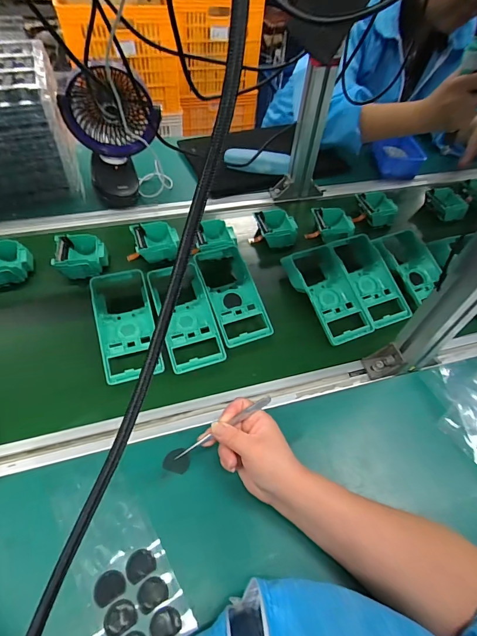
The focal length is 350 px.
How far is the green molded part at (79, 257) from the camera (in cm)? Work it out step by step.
Opposite edges: (50, 260), (109, 260)
Actual size across the line of sight ~ 10.3 cm
Size in the image = 109 - 50 = 59 px
Distance = focal length * actual size / size in the image = 350 * 10.3 / 59 = 61.1 cm
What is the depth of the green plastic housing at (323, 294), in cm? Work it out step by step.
Opposite edges: (304, 250), (349, 341)
Actual size across the line of sight ~ 17.3 cm
Size in the image = sqrt((349 - 304)**2 + (341 - 250)**2) = 102 px
Distance = focal length * actual size / size in the image = 350 * 17.3 / 102 = 59.4 cm
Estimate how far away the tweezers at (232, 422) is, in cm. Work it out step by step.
Opposite edges: (174, 458), (270, 398)
Actual size across the line of sight ~ 13.0 cm
Size in the image = sqrt((270 - 174)**2 + (458 - 398)**2) = 113 px
Distance = focal length * actual size / size in the image = 350 * 13.0 / 113 = 40.3 cm
